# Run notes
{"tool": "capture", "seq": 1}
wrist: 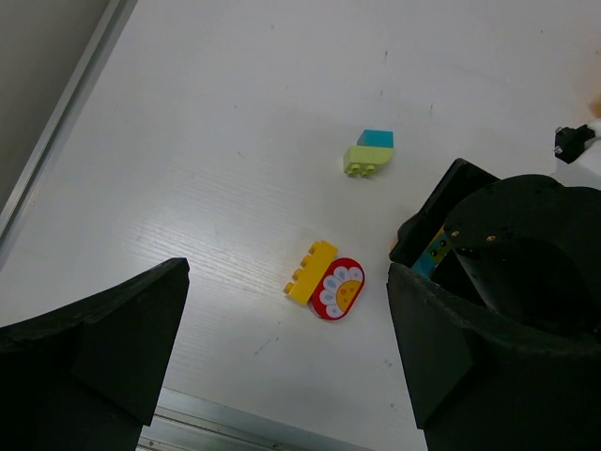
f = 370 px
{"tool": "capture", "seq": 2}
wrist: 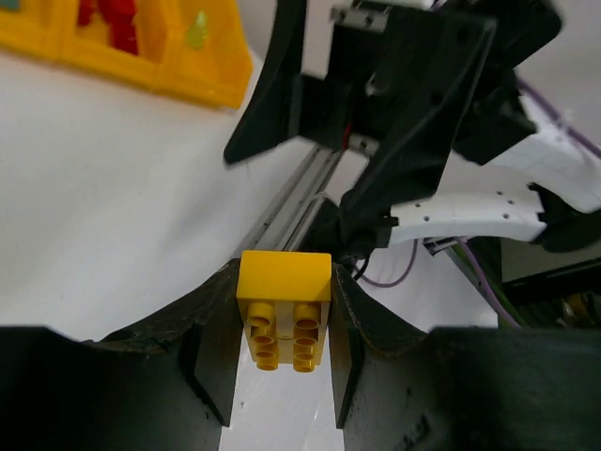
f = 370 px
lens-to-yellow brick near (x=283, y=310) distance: 13 cm
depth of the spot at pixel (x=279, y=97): 25 cm
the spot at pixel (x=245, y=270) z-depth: 13 cm
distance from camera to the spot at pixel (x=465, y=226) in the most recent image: 49 cm
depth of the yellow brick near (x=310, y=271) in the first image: 35 cm
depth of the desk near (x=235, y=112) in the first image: 41 cm
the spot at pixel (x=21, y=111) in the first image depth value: 40 cm
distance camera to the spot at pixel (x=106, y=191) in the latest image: 42 cm
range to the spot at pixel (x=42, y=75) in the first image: 41 cm
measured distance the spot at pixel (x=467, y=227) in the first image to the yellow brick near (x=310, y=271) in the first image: 19 cm
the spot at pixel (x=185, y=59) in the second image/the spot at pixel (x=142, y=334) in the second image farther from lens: the spot at pixel (x=185, y=59) in the second image
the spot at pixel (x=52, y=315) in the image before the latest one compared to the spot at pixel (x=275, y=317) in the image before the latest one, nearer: the spot at pixel (x=52, y=315) in the image before the latest one
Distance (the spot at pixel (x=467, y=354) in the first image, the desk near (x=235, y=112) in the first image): 38 cm
